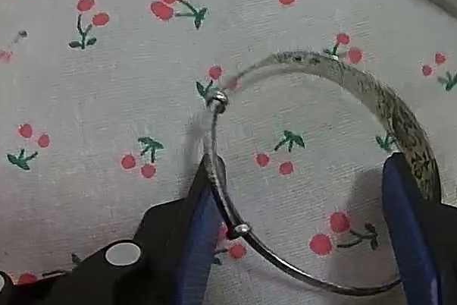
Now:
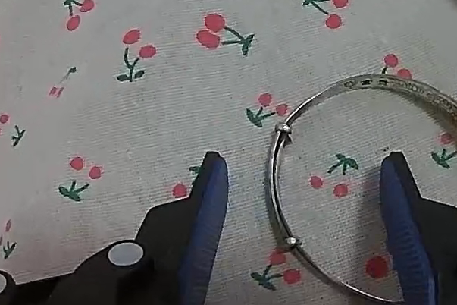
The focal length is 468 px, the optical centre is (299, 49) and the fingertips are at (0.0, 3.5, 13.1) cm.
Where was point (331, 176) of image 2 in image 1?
[278, 153]
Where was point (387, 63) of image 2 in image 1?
[338, 42]
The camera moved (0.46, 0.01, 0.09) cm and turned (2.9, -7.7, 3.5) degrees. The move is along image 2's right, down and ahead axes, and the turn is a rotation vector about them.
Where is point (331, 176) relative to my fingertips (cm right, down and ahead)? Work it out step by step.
Match in image 1: (278, 153)
Lens distortion: small
With the camera's turn undone = (278, 153) rotated by (-2.9, 7.7, -3.5) degrees = (348, 178)
Parallax in x = 348 - 331 = 17 px
Pixels from centre = 348 - 299 = 49 px
Depth = (focal length * move right - pixels from centre * move ahead) / parallax = (468 * 0.46 - 49 * 0.09) / 17 = (215.28 - 4.41) / 17 = 210.87 / 17 = 12.4 cm
Right of the camera = (x - centre x) * depth / focal length = (331 - 299) * 12.4 / 468 = 0.8 cm
Down from the camera = (y - centre y) * depth / focal length = (176 - 49) * 12.4 / 468 = 3.4 cm
From the fingertips = (right, down, depth) - fingertips = (0.8, 3.4, 12.4) - (0.0, 3.5, 13.1) = (0.8, -0.1, -0.7) cm
If I closed now, would that point be between the fingertips? yes
